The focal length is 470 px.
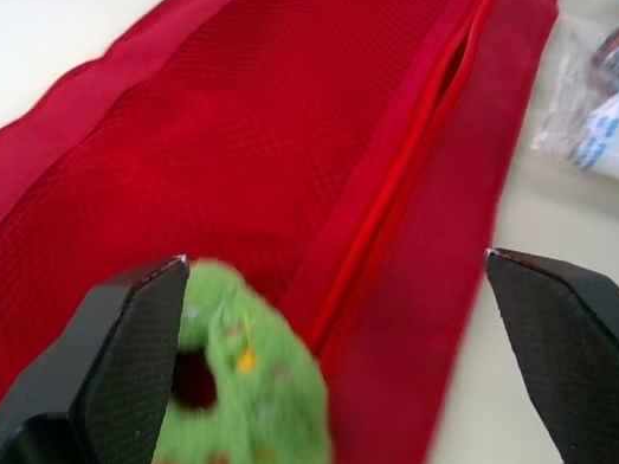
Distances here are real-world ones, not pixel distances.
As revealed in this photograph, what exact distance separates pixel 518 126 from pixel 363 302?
11.3 cm

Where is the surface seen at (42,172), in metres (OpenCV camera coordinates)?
(-0.100, -0.022, 0.170)

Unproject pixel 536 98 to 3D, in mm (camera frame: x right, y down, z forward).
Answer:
(103, -60, 212)

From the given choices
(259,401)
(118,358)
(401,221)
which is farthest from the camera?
(401,221)

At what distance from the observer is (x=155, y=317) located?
0.264 feet

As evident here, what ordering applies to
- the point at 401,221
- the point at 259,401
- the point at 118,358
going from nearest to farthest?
1. the point at 118,358
2. the point at 259,401
3. the point at 401,221

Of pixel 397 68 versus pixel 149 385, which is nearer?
pixel 149 385

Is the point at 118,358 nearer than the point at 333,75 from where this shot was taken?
Yes

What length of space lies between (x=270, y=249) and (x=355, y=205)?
0.115 feet

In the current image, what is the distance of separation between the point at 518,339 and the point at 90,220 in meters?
0.140

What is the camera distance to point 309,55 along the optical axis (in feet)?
0.706

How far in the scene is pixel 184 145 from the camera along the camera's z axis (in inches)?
7.16

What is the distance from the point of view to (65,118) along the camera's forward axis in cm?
18.7

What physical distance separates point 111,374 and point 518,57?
229 mm

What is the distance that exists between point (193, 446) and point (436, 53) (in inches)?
7.41

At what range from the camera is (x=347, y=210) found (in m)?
0.167

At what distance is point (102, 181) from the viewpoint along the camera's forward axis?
0.558 feet

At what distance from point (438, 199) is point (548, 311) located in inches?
4.01

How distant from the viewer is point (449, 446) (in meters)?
0.128

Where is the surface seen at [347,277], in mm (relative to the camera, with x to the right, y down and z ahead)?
(12, 15, 151)

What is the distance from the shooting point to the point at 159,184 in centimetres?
17.1

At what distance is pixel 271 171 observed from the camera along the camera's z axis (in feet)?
0.578
